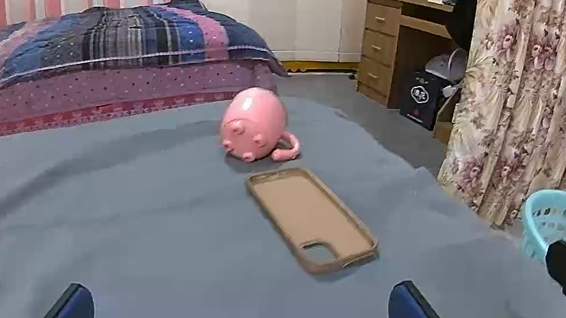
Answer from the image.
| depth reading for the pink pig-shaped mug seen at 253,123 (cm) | 42.2 |
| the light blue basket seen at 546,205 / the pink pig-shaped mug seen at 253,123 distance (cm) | 44.8 |
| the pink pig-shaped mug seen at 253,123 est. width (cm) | 8.3 |
